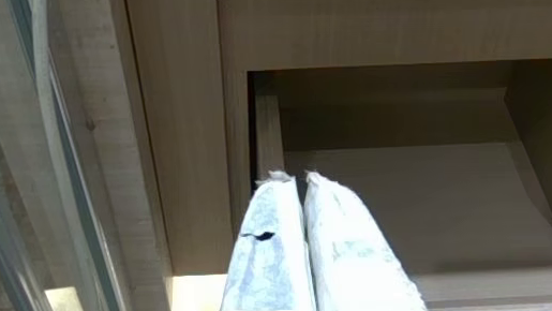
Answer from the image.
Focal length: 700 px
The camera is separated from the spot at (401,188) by 665 mm.
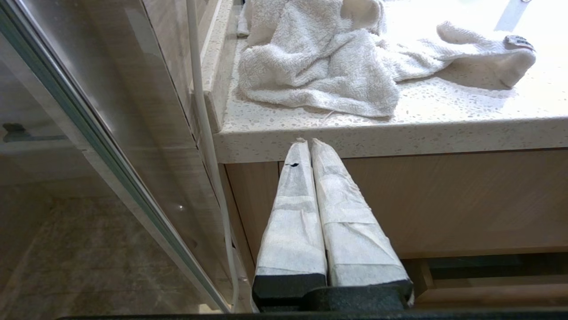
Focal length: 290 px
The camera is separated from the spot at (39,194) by 1073 mm.
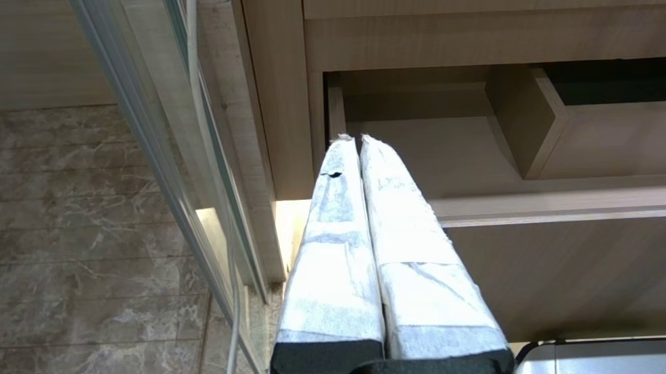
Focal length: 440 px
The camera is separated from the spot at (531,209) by 592 mm.
